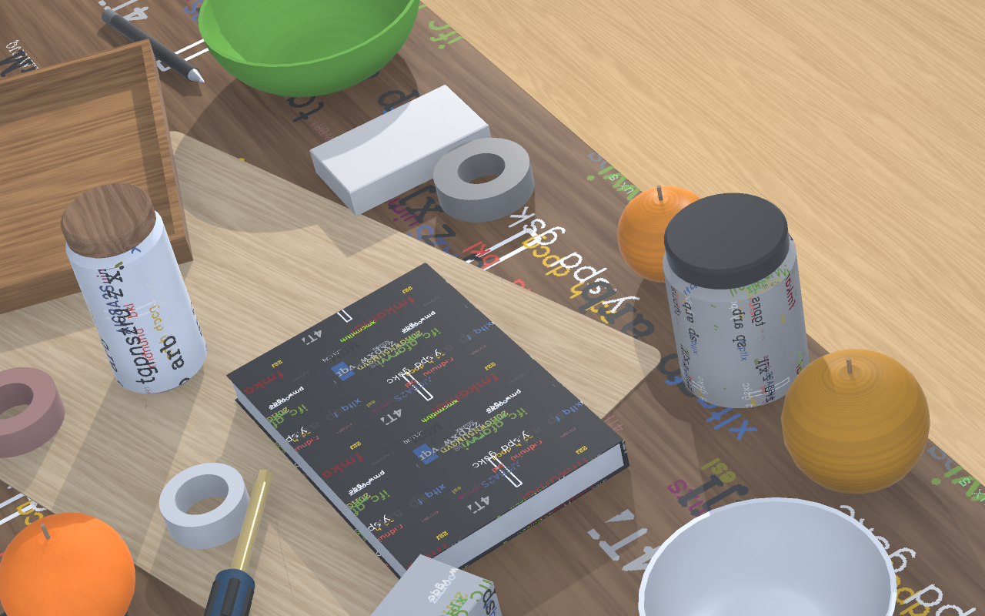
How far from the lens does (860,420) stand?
4.037 feet

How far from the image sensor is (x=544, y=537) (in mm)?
1297

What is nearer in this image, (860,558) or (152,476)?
(860,558)

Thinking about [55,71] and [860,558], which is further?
[55,71]

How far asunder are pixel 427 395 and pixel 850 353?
0.257 meters

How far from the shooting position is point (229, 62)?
1610 millimetres

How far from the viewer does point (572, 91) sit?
285.2 centimetres

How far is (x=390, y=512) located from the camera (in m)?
1.300

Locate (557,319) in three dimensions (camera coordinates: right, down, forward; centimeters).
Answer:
(4.0, 0.7, 142.9)

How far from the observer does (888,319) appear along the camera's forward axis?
2.452m

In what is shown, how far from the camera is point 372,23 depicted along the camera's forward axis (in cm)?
169.6

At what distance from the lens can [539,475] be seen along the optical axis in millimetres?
1301

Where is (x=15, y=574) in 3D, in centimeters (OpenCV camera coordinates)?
(-25.9, 14.4, 126.2)

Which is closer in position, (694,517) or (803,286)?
(694,517)

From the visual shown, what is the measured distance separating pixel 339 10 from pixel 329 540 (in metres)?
0.523

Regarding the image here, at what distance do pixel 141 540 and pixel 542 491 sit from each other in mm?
241

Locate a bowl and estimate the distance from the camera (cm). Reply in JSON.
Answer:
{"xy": [305, 41], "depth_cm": 170.1}

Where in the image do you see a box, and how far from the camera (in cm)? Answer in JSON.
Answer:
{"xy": [395, 148], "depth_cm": 155.3}

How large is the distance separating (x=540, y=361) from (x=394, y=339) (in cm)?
9.0
